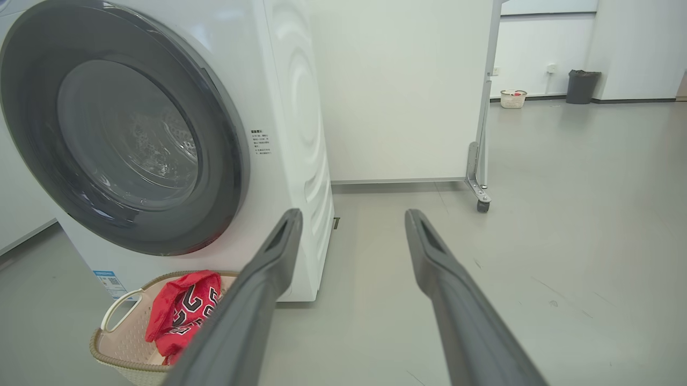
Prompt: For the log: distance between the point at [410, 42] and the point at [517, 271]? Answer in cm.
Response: About 76.1 centimetres, straight-line.

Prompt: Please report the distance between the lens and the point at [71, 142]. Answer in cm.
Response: Around 49.1 centimetres.

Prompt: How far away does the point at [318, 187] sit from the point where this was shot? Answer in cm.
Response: Looks like 75.1 centimetres.

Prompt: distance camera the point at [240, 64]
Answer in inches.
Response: I'd say 15.9 inches.

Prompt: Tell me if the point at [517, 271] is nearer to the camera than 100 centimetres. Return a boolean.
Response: true

